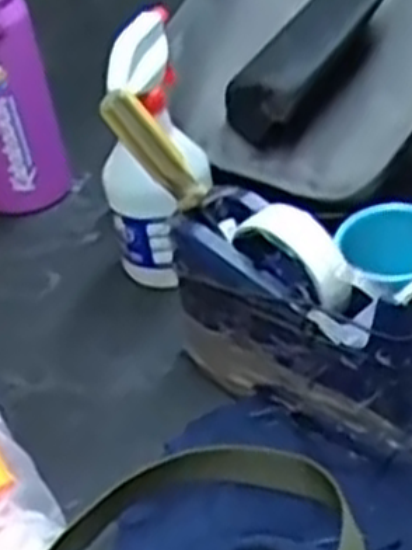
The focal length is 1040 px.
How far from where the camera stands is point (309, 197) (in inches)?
28.92

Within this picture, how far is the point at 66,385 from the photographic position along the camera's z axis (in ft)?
2.392

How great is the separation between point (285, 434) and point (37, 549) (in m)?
0.158

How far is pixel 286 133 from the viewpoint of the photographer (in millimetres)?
758

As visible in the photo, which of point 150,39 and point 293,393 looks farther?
point 150,39

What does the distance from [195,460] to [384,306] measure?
150 mm

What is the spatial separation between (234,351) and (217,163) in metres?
0.189

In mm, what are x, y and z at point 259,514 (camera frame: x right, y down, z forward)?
(30, 135, 581)

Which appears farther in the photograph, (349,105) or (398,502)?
(349,105)

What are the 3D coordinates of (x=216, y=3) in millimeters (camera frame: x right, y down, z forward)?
(9, -226, 876)

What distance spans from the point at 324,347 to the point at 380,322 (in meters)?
0.052

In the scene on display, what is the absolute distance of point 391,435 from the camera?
59.5 cm

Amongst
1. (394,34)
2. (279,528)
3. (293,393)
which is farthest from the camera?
(394,34)

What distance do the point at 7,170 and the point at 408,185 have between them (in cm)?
34.2

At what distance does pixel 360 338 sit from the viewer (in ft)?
1.908

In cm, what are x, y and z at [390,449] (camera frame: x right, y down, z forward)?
(10.6, 10.1, 58.9)

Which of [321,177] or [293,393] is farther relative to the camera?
[321,177]

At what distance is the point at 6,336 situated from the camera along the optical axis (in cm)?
77.3

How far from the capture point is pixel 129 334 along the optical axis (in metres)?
0.760

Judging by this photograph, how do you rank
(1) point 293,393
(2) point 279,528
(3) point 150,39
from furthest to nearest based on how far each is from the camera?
(3) point 150,39 > (1) point 293,393 > (2) point 279,528

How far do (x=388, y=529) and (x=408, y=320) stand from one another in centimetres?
11.7

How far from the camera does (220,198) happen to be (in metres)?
0.689

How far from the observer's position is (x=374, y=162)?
2.368ft
